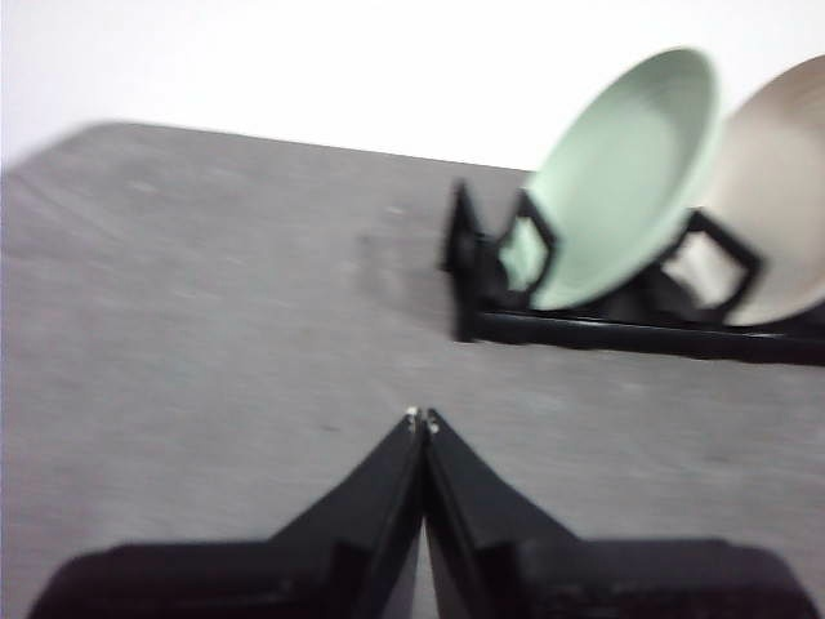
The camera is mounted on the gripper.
### Forward gap along the gripper's axis between gripper tips and the green plate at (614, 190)?
0.325 m

### How far is the green plate laterally from where the fingertips are?
right by 0.143 m

### Using the camera on my hand, how far up or down is the green plate from where I point?
up by 0.003 m

